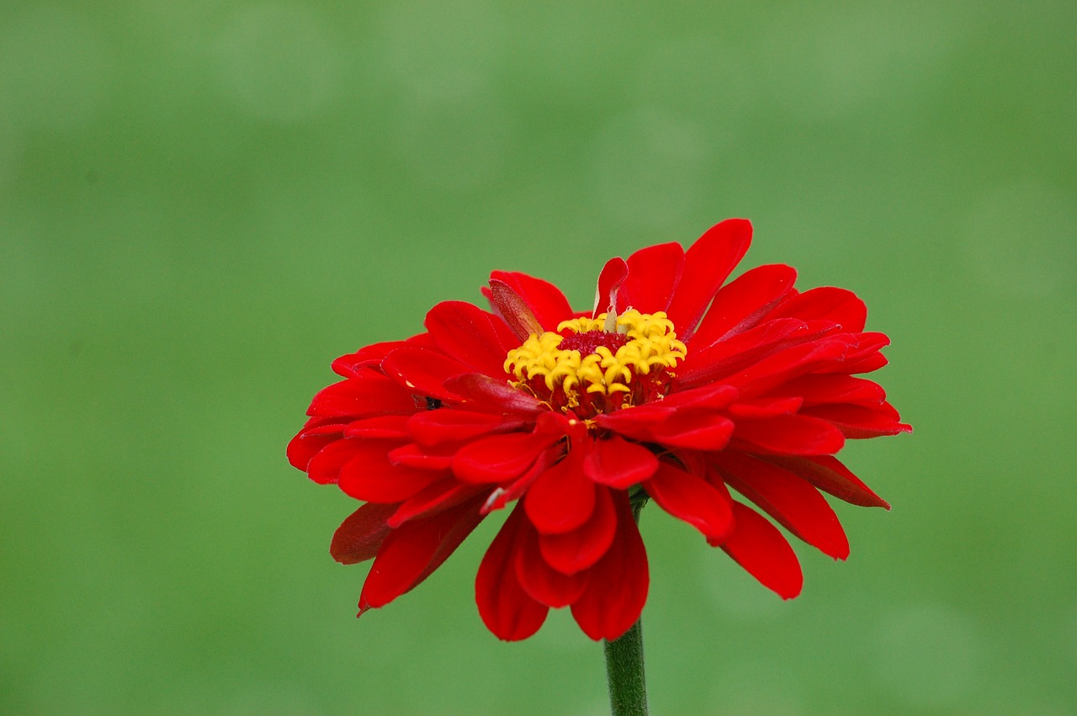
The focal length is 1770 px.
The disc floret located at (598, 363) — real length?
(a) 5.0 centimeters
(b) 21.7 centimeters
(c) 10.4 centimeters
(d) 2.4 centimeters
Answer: d
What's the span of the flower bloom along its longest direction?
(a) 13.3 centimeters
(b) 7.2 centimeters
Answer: b
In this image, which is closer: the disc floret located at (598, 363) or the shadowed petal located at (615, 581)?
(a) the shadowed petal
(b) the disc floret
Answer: a
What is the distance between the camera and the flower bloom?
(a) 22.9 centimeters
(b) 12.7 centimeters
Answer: a
